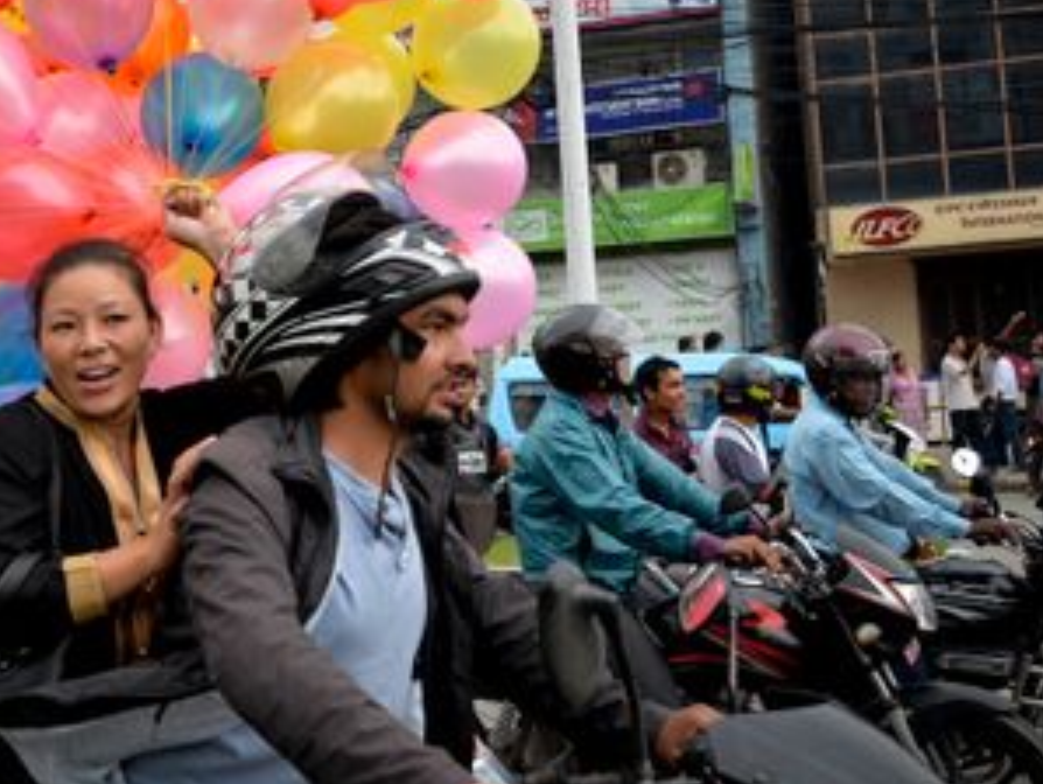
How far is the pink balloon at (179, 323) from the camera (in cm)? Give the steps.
Edges: (164, 272), (157, 388)
True size ≈ 29.9 cm
Size in the image = sqrt((164 - 157)^2 + (388 - 272)^2) = 116 px
Focal length ≈ 1520 px
Distance from the camera = focal length * true size / size in the image = 1520 * 29.9 / 116 = 391.8 cm
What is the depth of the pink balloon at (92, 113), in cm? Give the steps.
Edges: (36, 129), (137, 129)
True size ≈ 27.6 cm
Size in the image = 137 - 36 = 101 px
Distance from the camera = focal length * true size / size in the image = 1520 * 27.6 / 101 = 415.4 cm
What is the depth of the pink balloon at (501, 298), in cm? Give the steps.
Edges: (492, 229), (495, 350)
True size ≈ 39.8 cm
Size in the image = sqrt((495 - 492)^2 + (350 - 229)^2) = 121 px
Distance from the camera = focal length * true size / size in the image = 1520 * 39.8 / 121 = 500.0 cm
